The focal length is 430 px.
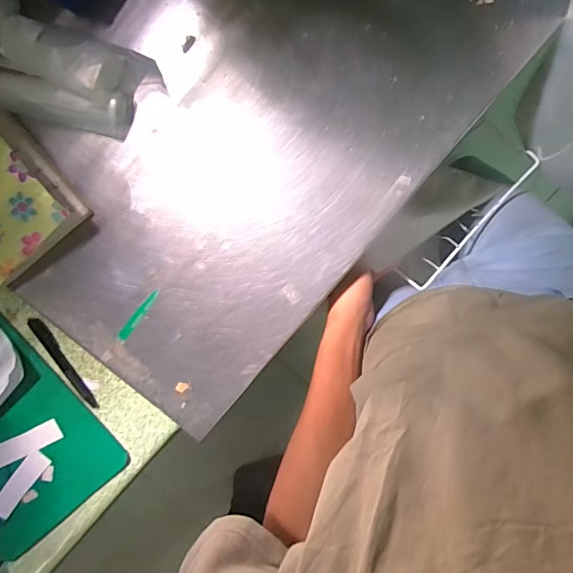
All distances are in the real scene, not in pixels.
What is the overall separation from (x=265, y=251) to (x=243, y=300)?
60mm

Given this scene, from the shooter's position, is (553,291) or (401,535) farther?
(553,291)

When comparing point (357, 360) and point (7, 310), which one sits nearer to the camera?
point (357, 360)

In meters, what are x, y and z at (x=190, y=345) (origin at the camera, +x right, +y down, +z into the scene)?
(-0.105, 0.061, 0.514)

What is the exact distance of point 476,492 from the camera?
259 millimetres

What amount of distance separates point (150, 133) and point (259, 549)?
0.40m

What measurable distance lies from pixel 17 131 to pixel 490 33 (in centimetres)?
50.6

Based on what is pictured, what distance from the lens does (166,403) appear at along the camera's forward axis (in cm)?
53.1

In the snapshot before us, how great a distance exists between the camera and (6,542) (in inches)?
25.25

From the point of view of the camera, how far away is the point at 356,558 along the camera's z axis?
0.822 feet

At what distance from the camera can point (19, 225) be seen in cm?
45.8

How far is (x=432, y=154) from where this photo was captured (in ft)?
1.43

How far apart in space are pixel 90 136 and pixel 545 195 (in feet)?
1.93

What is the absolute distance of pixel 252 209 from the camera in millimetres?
469

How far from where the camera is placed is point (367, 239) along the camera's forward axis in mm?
466

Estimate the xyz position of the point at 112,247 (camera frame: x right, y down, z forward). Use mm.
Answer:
(-191, -49, 495)

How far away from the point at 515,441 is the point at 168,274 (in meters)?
0.37

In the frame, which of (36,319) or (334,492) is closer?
(334,492)

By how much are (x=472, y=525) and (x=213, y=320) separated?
0.33 meters

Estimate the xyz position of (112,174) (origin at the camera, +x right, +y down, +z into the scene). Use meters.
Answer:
(-0.188, -0.126, 0.472)

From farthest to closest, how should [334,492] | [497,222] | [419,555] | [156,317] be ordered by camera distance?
[497,222], [156,317], [334,492], [419,555]

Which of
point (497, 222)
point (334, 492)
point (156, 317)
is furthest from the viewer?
point (497, 222)

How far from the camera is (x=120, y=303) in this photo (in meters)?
0.51
